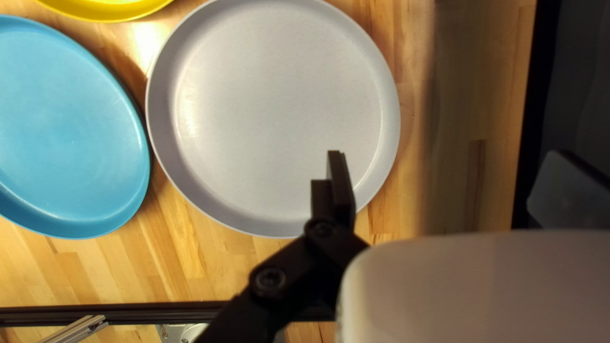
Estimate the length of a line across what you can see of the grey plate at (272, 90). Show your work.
True span ≈ 24.9 cm
Opposite edges: (147, 118), (399, 118)
Span in pixels = 399 - 147 = 252 px
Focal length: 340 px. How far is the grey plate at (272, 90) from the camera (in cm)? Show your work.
Distance = focal length * true span / span in pixels = 340 * 24.9 / 252 = 33.6 cm
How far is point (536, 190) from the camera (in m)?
0.15
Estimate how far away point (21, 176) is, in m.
0.41
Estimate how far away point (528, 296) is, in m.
0.07
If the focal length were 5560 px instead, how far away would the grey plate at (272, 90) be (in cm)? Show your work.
Distance = focal length * true span / span in pixels = 5560 * 24.9 / 252 = 549.4 cm
